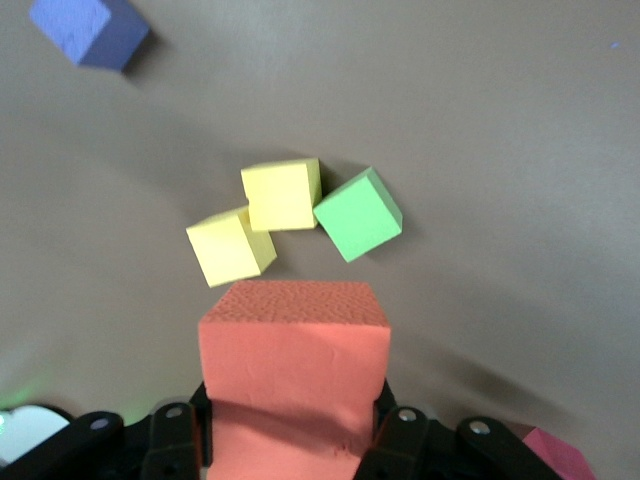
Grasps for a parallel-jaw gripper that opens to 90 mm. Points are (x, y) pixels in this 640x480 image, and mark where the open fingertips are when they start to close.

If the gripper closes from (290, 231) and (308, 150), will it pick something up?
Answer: Yes

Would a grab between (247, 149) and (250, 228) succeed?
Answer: No

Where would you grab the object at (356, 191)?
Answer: [[320, 236], [325, 151]]

